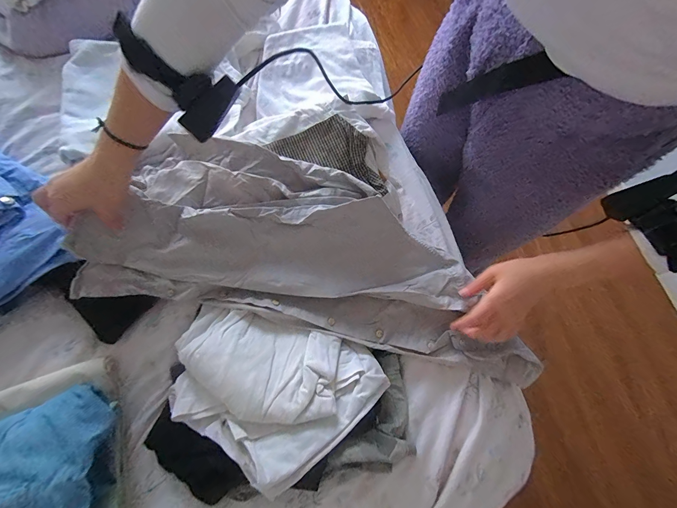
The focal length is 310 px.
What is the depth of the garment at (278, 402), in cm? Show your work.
Edge pixels: (197, 316), (343, 439)
Physical span: about 27.0 cm
Span in the image = sqrt((343 - 197)^2 + (439 - 316)^2) = 191 px
Distance from the camera = focal length * physical span / span in the image = 310 * 27.0 / 191 = 43.8 cm
